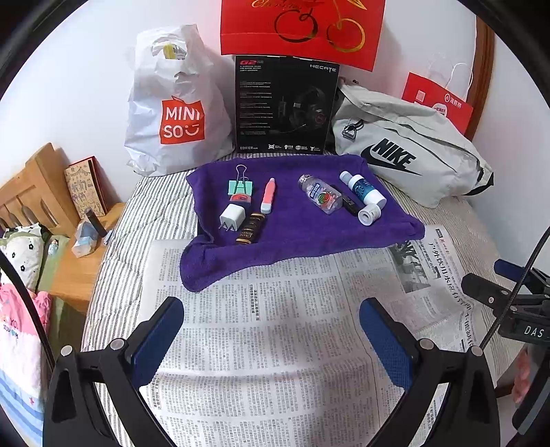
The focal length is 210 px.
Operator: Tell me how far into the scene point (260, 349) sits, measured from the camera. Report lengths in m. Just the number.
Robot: 0.21
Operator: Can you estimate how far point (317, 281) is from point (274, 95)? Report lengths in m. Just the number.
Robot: 0.37
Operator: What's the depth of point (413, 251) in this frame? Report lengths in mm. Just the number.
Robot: 305
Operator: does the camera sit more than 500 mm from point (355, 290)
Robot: no
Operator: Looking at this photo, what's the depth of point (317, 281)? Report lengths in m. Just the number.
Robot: 0.27
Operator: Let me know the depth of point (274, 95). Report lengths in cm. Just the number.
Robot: 36
